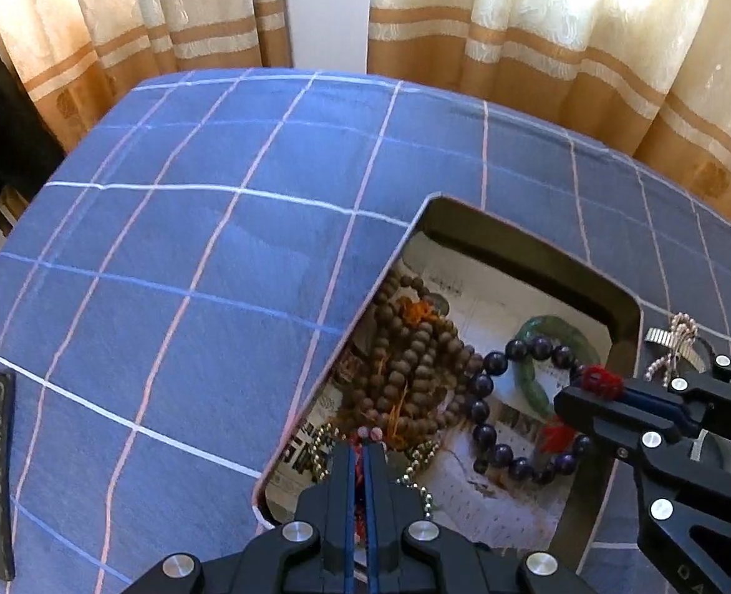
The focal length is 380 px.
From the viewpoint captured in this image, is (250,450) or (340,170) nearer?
(250,450)

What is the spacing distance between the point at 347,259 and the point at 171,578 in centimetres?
21.4

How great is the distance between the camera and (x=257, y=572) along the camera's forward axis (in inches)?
2.13

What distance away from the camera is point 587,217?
0.942 feet

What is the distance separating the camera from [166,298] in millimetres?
230

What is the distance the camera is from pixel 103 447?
177 millimetres

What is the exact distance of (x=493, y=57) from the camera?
523 millimetres

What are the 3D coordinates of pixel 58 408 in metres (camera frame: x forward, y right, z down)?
(0.187, -0.205, 0.065)

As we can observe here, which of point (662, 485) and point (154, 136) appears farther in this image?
point (154, 136)

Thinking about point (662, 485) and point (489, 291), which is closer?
point (662, 485)

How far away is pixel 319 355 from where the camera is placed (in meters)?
0.214

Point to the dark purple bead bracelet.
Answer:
[494, 419]

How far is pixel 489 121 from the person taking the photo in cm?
33.5

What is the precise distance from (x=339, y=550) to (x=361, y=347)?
0.469 feet

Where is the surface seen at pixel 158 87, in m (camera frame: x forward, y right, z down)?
(0.388, -0.258, -0.281)

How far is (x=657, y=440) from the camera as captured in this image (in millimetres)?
91

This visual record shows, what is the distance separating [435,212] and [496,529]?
0.188 meters

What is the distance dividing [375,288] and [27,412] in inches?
10.06
